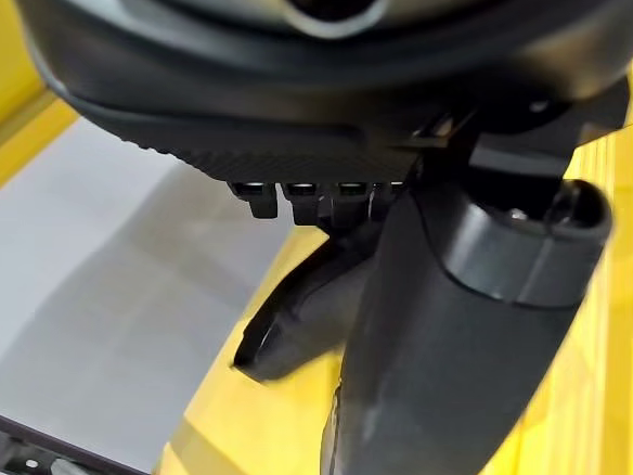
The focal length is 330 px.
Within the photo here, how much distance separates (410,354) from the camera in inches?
2.39

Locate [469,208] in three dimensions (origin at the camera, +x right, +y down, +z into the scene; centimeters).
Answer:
(2.4, -0.4, 5.0)

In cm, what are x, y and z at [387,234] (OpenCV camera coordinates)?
(1.5, 0.0, 6.8)

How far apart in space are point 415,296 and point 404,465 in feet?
0.137

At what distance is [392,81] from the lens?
0.048m

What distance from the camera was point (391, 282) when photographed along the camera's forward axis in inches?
2.55

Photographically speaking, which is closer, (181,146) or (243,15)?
(243,15)

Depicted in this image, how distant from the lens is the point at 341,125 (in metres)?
0.056

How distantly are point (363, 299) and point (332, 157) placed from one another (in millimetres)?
32

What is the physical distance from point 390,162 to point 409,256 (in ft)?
0.068

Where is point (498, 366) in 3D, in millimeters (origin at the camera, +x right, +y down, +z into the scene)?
(34, 24, 58)

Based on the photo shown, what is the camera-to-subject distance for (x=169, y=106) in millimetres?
57

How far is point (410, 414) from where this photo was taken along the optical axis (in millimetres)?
65

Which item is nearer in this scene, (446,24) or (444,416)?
(446,24)

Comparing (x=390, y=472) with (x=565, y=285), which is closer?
(x=565, y=285)

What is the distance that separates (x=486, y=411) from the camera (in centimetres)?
6.1

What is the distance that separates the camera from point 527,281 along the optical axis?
0.170ft

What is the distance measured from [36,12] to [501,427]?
10.4cm

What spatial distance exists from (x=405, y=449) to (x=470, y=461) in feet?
0.044

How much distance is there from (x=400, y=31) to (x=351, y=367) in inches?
2.67

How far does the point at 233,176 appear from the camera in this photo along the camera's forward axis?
8.8 cm
